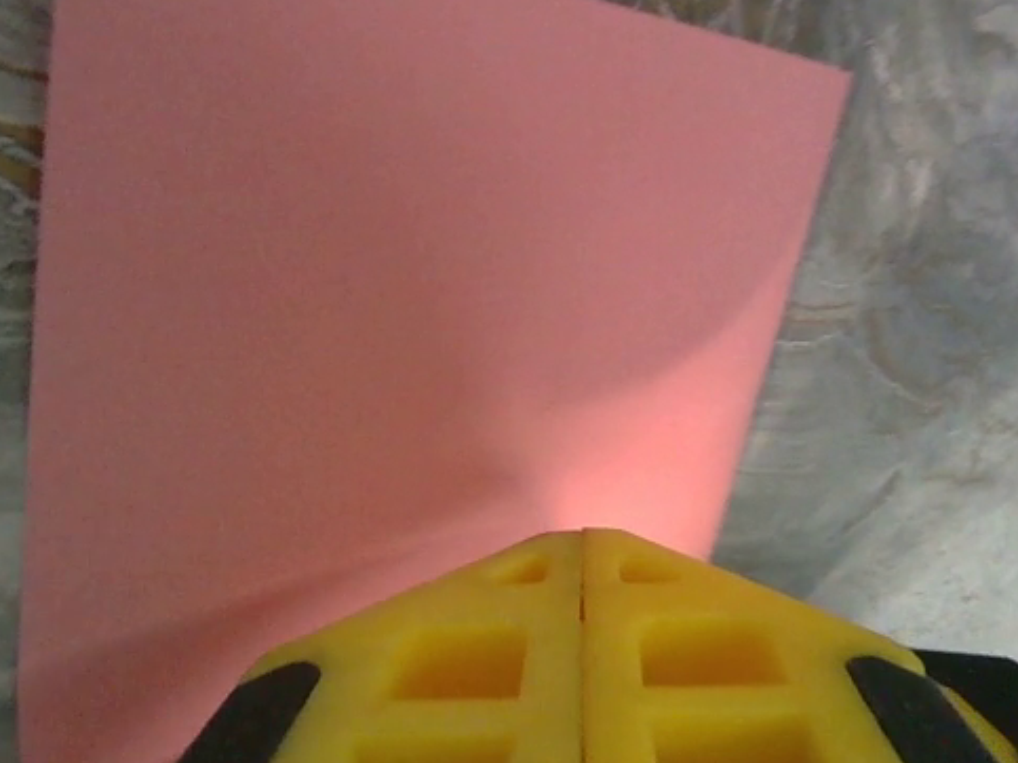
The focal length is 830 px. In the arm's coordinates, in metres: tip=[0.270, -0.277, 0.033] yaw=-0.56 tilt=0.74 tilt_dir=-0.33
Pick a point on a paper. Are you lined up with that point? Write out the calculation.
Paper: at (420, 241)
Spot straight below the gripper: (483, 508)
Error right in the image ≈ -0.008 m
Error up in the image ≈ 0.037 m
Image right, in the arm's axes = (cos(yaw), sin(yaw)) = (cos(-0.56), sin(-0.56)) = (0.847, -0.531)
Image up, in the arm's axes = (-sin(yaw), cos(yaw)) = (0.531, 0.847)
Move = error right * image right + error up * image up = -0.008 * (0.847, -0.531) + 0.037 * (0.531, 0.847) = (0.013, 0.036) m
New position = tip + move = (0.270, -0.277) + (0.013, 0.036) = (0.283, -0.241) m
Length of the move = sqrt(0.013^2 + 0.036^2) = 0.038 m
Lined up (within 0.02 m)? 0.038 >= 0.02, so no
